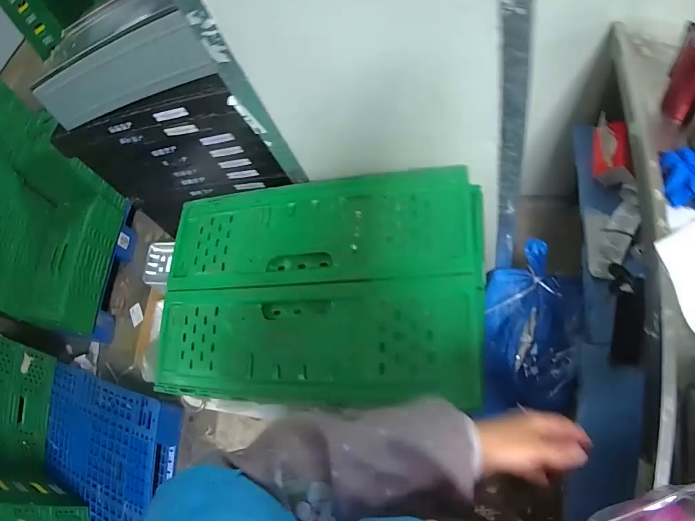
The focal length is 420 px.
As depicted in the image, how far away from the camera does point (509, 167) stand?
679mm

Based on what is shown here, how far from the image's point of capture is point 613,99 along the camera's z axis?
0.812 metres

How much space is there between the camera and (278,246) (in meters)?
0.767

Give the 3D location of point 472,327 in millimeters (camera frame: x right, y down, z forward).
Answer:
(181, 99, 588)

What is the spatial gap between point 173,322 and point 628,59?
1062 millimetres

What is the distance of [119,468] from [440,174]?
5.371 ft

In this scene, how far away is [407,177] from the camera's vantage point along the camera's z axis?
723mm

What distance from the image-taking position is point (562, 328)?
37.78 inches

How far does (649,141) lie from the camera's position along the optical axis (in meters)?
0.547

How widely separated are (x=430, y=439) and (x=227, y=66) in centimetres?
53.2

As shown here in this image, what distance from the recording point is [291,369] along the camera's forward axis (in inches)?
25.97

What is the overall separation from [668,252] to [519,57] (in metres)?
0.347

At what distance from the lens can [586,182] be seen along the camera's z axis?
89.4 centimetres

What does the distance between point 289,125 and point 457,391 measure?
483 mm

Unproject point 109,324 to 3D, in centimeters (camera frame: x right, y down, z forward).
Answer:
(-116.5, 30.0, 178.5)

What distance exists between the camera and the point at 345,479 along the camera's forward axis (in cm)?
29.0

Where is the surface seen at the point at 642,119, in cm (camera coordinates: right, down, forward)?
(50.0, -25.2, 56.7)

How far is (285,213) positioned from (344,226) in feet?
0.414
